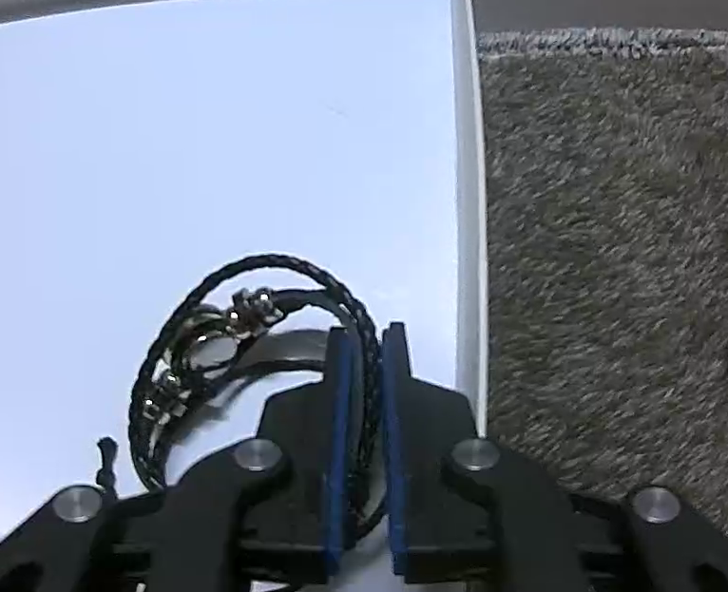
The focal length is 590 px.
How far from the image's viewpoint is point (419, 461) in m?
0.087

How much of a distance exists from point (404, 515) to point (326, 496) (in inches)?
0.45

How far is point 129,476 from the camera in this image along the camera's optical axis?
13.5cm

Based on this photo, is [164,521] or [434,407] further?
[434,407]

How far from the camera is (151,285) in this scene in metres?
0.160

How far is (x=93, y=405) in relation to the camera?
0.145 metres

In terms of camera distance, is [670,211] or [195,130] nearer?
[670,211]

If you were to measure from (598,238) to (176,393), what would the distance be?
0.392ft

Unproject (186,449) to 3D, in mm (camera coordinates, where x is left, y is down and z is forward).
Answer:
(43, 39, 136)

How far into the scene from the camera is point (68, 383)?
0.486 ft

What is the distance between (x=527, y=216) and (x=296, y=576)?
120mm

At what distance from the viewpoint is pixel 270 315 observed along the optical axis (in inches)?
5.49

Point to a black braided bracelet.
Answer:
(211, 353)

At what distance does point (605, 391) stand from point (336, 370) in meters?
0.072

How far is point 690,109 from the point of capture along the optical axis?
17.3 cm

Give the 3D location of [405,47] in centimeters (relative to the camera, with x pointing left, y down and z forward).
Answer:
(-1.5, -8.8, 19.5)

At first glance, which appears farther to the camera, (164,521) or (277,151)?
(277,151)

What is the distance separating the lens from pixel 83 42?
8.61 inches
